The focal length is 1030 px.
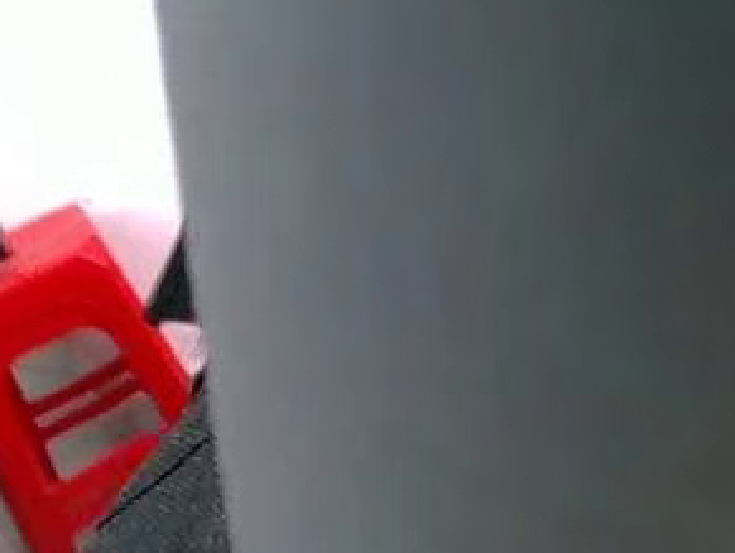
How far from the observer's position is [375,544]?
5.6 cm

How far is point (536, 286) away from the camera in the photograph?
0.045 m

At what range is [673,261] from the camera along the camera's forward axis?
0.140 feet

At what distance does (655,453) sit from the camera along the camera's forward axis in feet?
0.155

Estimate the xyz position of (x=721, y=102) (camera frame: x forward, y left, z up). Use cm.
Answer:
(3.9, -1.4, 0.7)

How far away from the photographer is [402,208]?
46 mm

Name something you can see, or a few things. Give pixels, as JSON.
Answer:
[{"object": "red stool", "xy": [41, 342]}]

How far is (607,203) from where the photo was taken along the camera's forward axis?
0.138ft

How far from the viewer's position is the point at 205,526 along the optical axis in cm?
7.4

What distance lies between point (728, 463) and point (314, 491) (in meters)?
0.022

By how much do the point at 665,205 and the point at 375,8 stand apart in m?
0.015

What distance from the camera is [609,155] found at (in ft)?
0.135

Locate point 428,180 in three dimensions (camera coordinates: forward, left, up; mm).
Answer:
(45, -3, 4)
